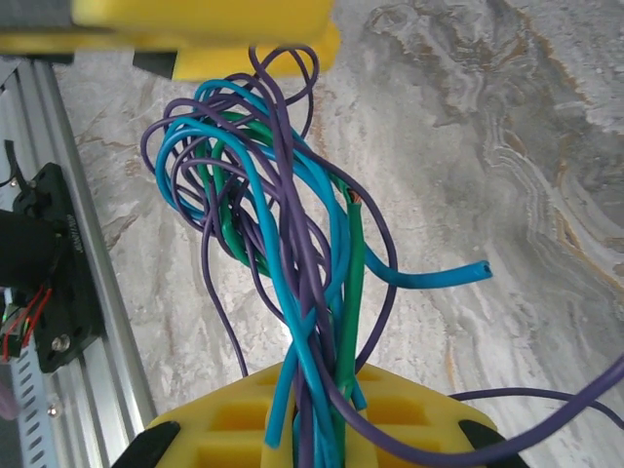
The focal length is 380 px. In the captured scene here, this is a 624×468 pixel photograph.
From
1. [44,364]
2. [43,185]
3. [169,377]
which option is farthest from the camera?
[43,185]

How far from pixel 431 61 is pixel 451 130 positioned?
4.7 centimetres

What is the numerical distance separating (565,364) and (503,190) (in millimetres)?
83

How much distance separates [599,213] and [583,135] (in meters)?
0.039

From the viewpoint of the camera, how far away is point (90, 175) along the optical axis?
354 millimetres

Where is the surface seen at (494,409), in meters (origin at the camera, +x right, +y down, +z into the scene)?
(0.081, 0.078, 0.168)

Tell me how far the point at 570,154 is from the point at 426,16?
121mm

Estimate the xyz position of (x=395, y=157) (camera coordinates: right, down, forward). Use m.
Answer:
(0.047, -0.044, 0.219)

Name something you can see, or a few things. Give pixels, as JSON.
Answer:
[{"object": "cables", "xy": [292, 245]}]

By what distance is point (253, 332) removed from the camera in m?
0.234

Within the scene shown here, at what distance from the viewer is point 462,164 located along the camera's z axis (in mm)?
200

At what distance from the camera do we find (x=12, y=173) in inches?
16.26

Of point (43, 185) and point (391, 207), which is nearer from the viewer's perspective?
point (391, 207)

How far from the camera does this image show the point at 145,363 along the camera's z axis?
0.268 m

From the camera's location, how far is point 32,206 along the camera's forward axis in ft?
1.192

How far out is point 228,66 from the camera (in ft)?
0.459

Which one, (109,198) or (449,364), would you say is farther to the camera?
(109,198)

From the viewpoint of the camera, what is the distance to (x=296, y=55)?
0.440ft
